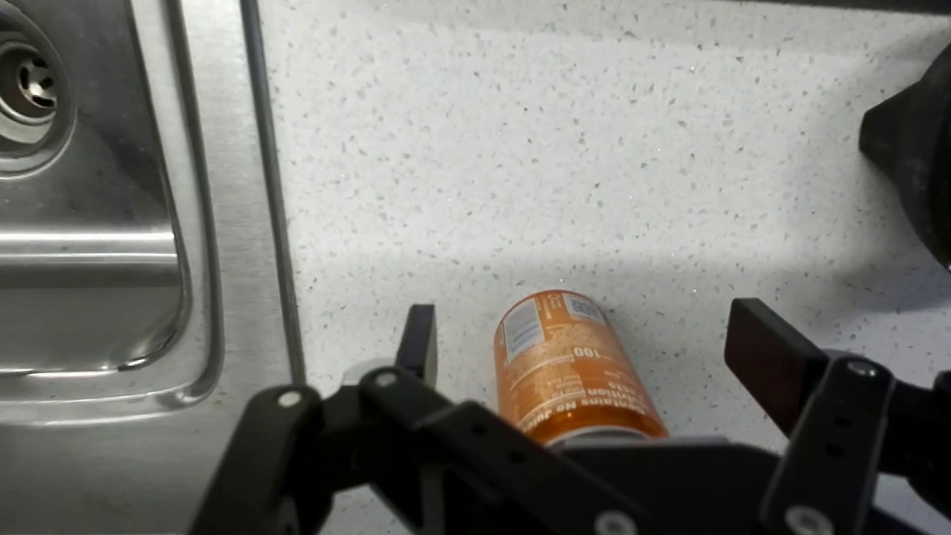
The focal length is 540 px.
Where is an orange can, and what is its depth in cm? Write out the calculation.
Position in the image: (568, 360)
Edge pixels: (495, 372), (630, 362)
Size in the image = √((630 - 495)² + (372 - 362)²) = 135 px
Real size ≈ 5.2 cm
Distance = focal length · real size / size in the image = 540 · 5.2 / 135 = 20.8 cm
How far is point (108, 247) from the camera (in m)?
0.346
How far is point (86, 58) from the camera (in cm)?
33.6
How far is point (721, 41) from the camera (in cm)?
21.7
